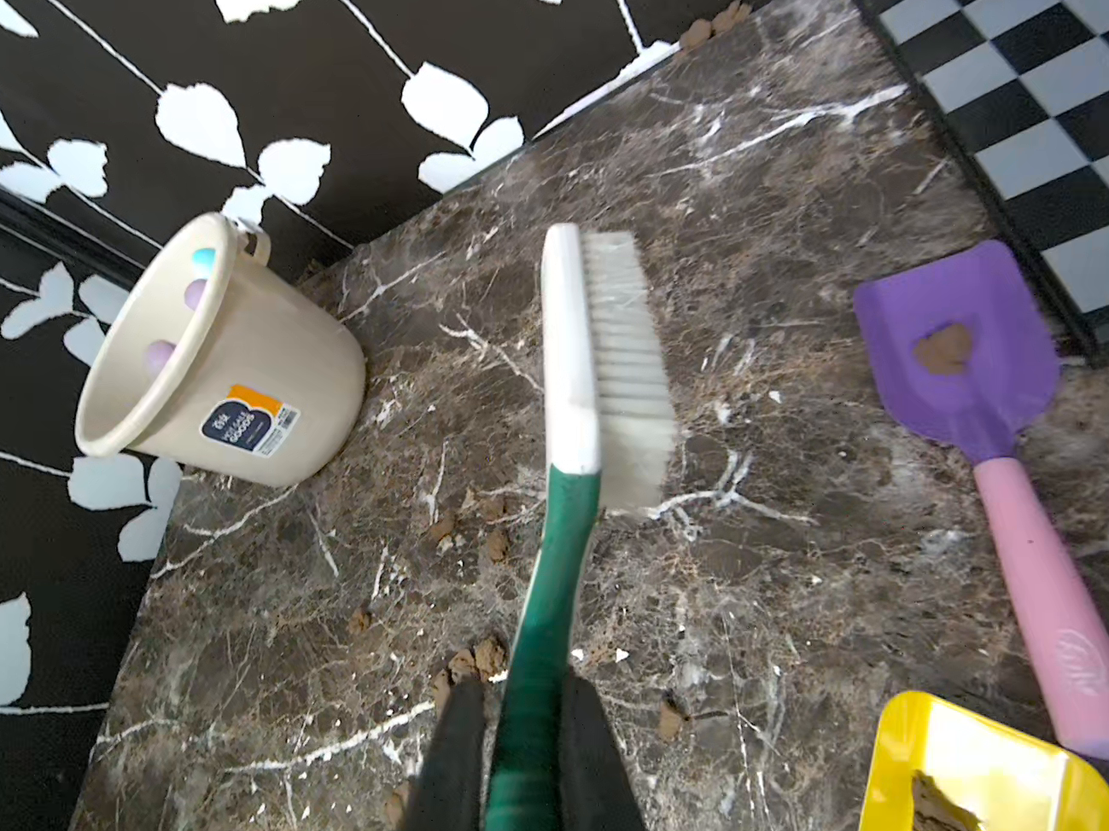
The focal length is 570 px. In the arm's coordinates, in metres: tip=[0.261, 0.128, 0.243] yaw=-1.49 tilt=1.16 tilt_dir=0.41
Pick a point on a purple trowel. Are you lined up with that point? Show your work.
Purple trowel: pixel (965, 351)
Going straight down, the gripper lands at: (520, 700)
Error right in the picture ≈ 0.100 m
Error up in the picture ≈ 0.148 m
Picture right, in the arm's axes = (cos(yaw), sin(yaw)) = (cos(-1.49), sin(-1.49)) = (0.081, -0.997)
Picture up, in the arm's axes = (-sin(yaw), cos(yaw)) = (0.997, 0.081)
Move = error right × picture right + error up × picture up = 0.100 × (0.081, -0.997) + 0.148 × (0.997, 0.081) = (0.156, -0.088) m
New position = tip + move = (0.261, 0.128) + (0.156, -0.088) = (0.417, 0.040) m
Distance to move = √(0.156² + (-0.088)²) = 0.179 m
Lined up (within 0.02 m)? 0.179 ≥ 0.02, so no
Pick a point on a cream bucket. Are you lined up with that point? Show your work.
Cream bucket: pixel (255, 380)
Going straight down, the gripper lands at: (520, 700)
Error right in the picture ≈ -0.347 m
Error up in the picture ≈ 0.247 m
Picture right, in the arm's axes = (cos(yaw), sin(yaw)) = (cos(-1.49), sin(-1.49)) = (0.081, -0.997)
Picture up, in the arm's axes = (-sin(yaw), cos(yaw)) = (0.997, 0.081)
Move = error right × picture right + error up × picture up = -0.347 × (0.081, -0.997) + 0.247 × (0.997, 0.081) = (0.218, 0.366) m
New position = tip + move = (0.261, 0.128) + (0.218, 0.366) = (0.479, 0.494) m
Distance to move = √(0.218² + 0.366²) = 0.426 m
Lined up (within 0.02 m)? 0.426 ≥ 0.02, so no
